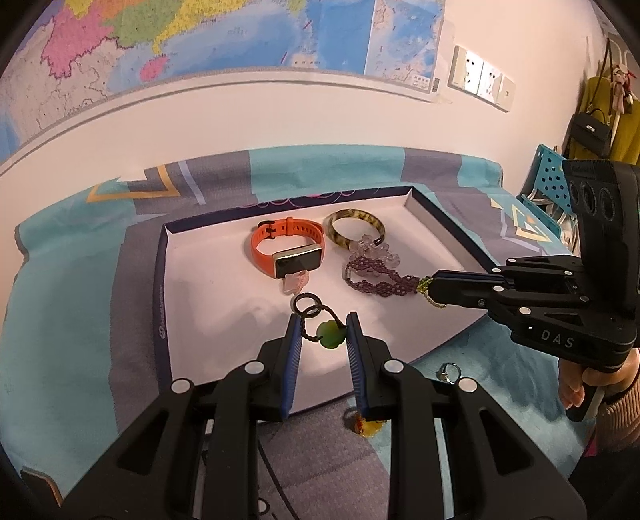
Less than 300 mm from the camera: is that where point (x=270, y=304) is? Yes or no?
yes
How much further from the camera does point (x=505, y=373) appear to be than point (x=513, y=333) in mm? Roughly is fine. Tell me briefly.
Roughly 58 mm farther from the camera.
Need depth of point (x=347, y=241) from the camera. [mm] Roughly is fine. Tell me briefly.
The camera is 234 mm from point (x=347, y=241).
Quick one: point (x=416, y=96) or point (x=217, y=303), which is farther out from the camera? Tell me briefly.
Point (x=416, y=96) is more distant.
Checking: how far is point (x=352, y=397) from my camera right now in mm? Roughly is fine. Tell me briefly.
About 143 mm.
